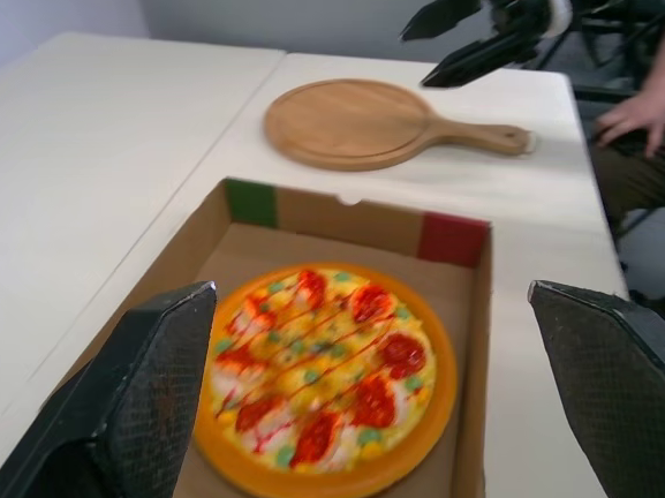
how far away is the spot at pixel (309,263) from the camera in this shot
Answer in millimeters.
338
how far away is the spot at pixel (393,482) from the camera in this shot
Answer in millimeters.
235
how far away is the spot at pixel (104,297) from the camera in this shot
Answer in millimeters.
342
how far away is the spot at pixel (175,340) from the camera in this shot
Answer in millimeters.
76
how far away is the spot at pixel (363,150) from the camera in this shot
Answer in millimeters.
466
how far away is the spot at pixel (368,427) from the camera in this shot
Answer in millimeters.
248
